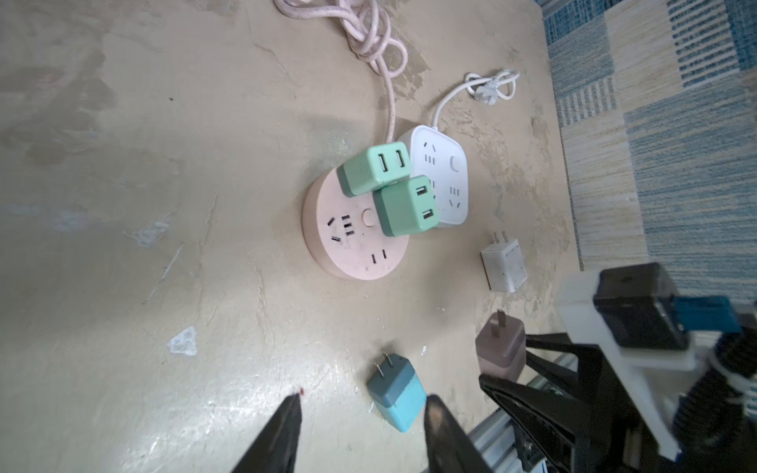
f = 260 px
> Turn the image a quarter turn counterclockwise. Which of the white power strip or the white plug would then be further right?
The white plug
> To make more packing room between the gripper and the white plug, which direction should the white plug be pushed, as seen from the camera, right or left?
Right
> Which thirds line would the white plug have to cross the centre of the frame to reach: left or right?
Left
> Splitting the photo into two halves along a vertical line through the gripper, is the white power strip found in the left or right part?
Right
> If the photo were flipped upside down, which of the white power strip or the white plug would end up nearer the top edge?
The white plug
